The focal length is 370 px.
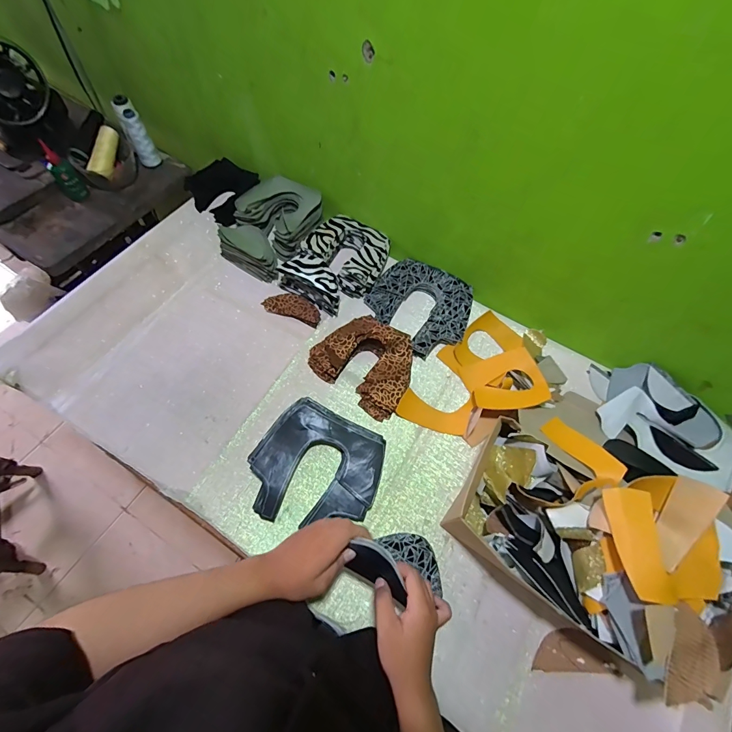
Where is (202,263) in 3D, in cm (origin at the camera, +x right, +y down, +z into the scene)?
(-33.5, -21.1, 75.0)

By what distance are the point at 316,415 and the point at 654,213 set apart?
539 millimetres

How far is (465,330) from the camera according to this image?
688 mm

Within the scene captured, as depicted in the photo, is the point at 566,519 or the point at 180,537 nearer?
the point at 566,519

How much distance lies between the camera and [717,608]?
0.443m

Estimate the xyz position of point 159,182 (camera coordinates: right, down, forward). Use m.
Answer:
(-0.483, -0.428, 0.853)

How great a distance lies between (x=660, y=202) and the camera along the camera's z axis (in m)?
0.456

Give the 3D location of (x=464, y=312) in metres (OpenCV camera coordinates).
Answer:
(0.190, -0.104, 0.704)

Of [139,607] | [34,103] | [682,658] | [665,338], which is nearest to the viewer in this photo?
[139,607]

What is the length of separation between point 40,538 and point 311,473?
46.96 inches

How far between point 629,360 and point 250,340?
2.268ft

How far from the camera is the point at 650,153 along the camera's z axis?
43.3cm

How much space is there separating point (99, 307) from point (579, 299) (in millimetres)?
869

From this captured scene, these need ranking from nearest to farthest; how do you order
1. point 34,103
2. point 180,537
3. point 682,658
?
1. point 682,658
2. point 34,103
3. point 180,537

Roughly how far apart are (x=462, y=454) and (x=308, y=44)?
674mm

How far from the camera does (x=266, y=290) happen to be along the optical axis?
2.366ft

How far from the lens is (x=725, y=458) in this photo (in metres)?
0.576

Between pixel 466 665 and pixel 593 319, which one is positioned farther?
pixel 593 319

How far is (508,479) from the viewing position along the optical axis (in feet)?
1.725

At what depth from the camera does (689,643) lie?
0.409 meters

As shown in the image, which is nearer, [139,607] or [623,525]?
[139,607]

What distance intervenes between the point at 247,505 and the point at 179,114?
33.69 inches

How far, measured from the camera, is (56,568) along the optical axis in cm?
113.5
